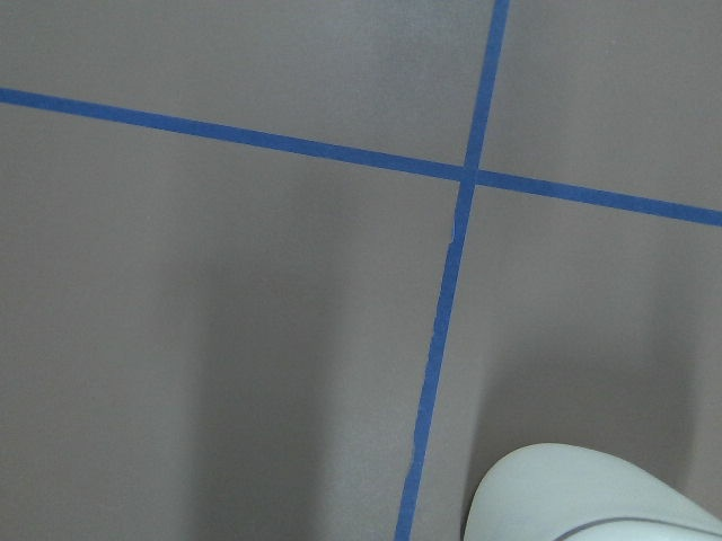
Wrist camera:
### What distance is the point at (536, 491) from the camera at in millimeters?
~269 mm

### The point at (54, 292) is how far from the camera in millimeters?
~356 mm

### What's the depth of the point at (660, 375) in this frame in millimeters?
~344 mm

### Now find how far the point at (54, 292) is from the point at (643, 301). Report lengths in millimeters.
~396 mm

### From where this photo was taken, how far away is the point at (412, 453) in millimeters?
~349 mm

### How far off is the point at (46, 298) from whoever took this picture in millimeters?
~356 mm

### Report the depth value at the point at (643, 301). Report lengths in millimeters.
~344 mm

